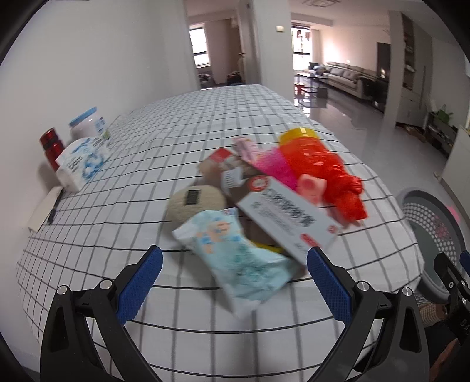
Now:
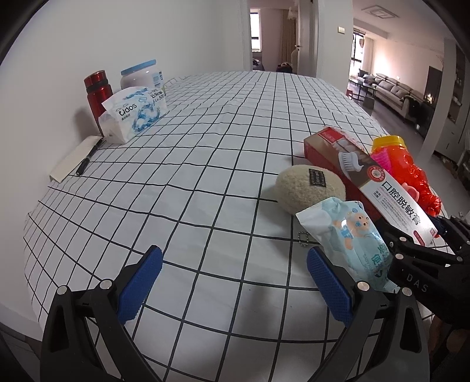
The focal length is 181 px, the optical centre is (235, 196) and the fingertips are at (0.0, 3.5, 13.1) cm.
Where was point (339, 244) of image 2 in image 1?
[201, 250]
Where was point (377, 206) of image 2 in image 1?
[255, 216]
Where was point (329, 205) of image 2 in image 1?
[199, 218]
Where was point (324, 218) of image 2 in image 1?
[192, 230]
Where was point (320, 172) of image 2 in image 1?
[198, 191]
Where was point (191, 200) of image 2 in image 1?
[120, 231]
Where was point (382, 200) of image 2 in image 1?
[261, 209]
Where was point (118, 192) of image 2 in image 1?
[76, 233]
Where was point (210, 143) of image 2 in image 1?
[136, 180]
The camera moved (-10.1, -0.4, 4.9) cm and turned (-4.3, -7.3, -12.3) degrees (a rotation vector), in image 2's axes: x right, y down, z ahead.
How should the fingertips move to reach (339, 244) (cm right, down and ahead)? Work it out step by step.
Match in image 1: (201, 250)
Lens distortion: too large to triangulate
Estimated depth ≈ 12.0 cm
Right of the camera ≈ 8.1 cm
Down from the camera ≈ 3.7 cm
From the fingertips = (right, down, depth) - fingertips = (8.1, 3.7, 12.0) - (0.0, 3.5, 13.1) = (8.1, 0.2, -1.1) cm
Between the fingers? no
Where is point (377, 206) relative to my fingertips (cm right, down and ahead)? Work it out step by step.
Match in image 1: (255, 216)
Lens distortion: too large to triangulate
Estimated depth ≈ 14.0 cm
Right of the camera ≈ 14.4 cm
Down from the camera ≈ 1.0 cm
From the fingertips = (right, down, depth) - fingertips = (14.4, 1.0, 14.0) - (0.0, 3.5, 13.1) = (14.4, -2.5, 0.9) cm
Between the fingers? no
